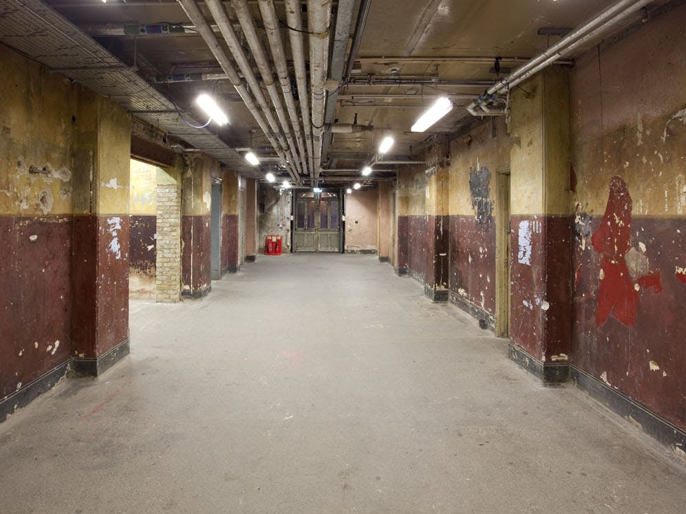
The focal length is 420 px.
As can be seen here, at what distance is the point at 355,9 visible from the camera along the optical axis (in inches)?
111

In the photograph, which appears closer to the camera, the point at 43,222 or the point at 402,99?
the point at 43,222

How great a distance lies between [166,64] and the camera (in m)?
3.89

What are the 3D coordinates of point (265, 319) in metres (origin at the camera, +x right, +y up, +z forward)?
(-1.13, -0.91, 5.99)

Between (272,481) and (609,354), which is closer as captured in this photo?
(272,481)

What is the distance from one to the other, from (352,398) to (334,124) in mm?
3985

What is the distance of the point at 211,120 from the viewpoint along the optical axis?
5.44 meters

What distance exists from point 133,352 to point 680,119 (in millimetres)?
5082

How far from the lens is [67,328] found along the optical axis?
3707mm

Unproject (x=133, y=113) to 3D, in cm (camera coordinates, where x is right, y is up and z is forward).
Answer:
(-229, 157, 443)

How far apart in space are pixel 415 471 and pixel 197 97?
3749 millimetres

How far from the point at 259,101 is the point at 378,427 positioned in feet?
10.0

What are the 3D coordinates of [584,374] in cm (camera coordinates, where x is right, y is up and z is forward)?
(204, -100, 370)

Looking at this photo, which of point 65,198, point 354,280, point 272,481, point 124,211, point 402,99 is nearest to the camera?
point 272,481

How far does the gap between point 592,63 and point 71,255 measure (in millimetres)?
4803

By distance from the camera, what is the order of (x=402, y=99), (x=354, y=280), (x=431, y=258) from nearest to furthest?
(x=402, y=99) → (x=431, y=258) → (x=354, y=280)

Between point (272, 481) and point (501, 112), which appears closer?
point (272, 481)

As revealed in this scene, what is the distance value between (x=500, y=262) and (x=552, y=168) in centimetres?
174

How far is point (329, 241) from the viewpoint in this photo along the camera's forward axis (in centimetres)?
1791

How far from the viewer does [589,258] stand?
12.0 feet

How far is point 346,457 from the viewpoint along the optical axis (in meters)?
2.55

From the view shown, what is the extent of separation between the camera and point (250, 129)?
6.93 metres

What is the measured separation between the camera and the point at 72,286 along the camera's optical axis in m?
3.74
